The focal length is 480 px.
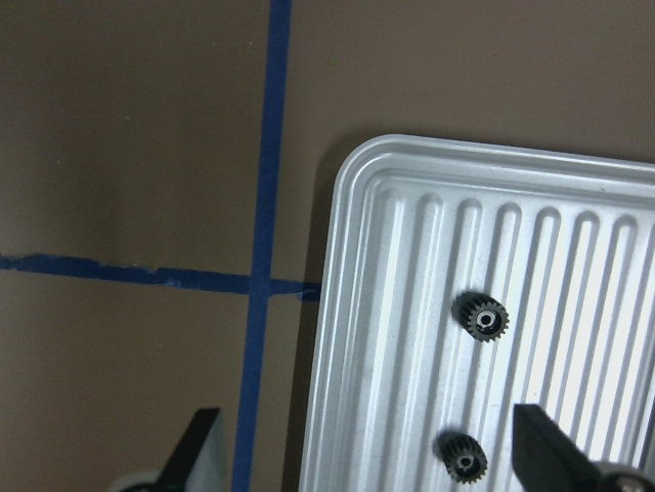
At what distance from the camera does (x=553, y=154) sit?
0.761 ft

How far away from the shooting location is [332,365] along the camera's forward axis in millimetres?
249

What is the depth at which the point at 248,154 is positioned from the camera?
0.770 feet

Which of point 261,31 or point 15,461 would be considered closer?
point 261,31

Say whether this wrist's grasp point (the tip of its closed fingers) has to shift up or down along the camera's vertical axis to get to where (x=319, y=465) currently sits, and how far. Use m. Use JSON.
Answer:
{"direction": "down", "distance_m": 0.061}

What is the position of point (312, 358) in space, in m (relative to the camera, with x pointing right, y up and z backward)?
(-0.009, -0.059, -0.250)

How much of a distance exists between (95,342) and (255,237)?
0.327 feet

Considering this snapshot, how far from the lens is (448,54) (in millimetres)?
231

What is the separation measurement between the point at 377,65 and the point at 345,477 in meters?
0.215

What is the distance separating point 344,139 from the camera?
235mm

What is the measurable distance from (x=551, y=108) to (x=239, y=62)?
0.154 m

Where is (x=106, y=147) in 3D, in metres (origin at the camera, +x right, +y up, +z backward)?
(-0.109, 0.048, -0.232)

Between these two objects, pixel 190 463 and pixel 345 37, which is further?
pixel 345 37

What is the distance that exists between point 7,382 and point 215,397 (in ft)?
0.356

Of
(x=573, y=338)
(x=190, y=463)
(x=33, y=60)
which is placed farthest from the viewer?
(x=573, y=338)

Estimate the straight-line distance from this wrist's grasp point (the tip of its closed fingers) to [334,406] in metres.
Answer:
0.097

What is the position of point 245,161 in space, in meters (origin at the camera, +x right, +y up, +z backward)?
(-0.042, 0.042, -0.235)

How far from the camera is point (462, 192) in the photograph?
23.9cm

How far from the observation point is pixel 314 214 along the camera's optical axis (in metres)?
0.240

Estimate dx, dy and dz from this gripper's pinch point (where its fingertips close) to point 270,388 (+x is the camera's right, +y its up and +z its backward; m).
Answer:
(-0.043, -0.018, -0.092)

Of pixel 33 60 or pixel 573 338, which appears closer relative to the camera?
pixel 33 60

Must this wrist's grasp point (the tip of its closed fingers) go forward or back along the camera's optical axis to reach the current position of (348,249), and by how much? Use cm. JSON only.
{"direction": "forward", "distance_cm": 8.0}

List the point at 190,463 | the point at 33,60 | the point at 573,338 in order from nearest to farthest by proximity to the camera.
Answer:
the point at 190,463 < the point at 33,60 < the point at 573,338

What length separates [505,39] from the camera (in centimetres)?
23.0

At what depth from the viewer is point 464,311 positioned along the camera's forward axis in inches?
9.63

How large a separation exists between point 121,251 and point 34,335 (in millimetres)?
64

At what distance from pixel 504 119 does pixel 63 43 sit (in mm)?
215
